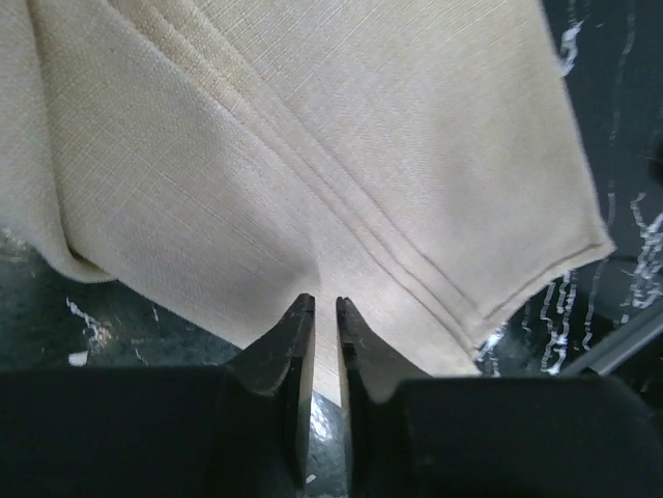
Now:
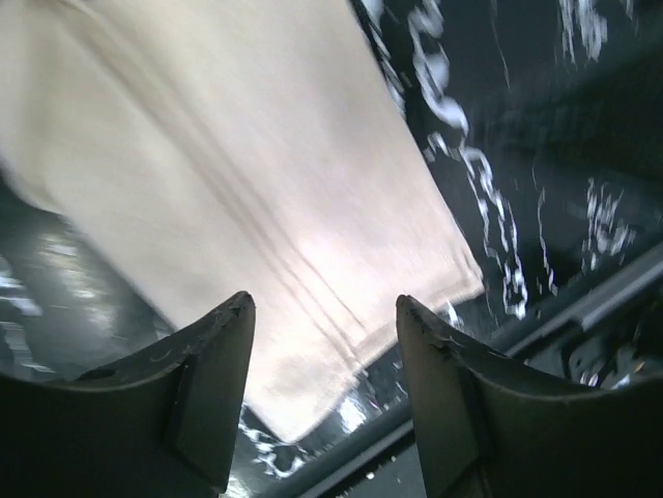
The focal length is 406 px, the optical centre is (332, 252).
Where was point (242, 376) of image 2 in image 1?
on the gripper
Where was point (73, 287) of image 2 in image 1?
hidden
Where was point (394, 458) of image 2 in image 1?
out of view
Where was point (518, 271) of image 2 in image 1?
[563, 333]
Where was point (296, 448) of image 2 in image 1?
out of view
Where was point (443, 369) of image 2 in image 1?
on the gripper
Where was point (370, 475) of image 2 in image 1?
out of view
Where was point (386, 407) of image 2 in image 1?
hidden
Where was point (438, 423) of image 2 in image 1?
on the gripper
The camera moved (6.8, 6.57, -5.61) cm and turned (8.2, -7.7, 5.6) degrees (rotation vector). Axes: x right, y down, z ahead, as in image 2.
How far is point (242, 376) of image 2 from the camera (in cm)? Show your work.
Same point in image 1: it moves with the camera, so can't triangulate
Depth ~ 12.9 cm
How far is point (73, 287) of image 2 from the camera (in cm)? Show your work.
Same point in image 1: hidden, so can't triangulate
Depth ~ 20.2 cm
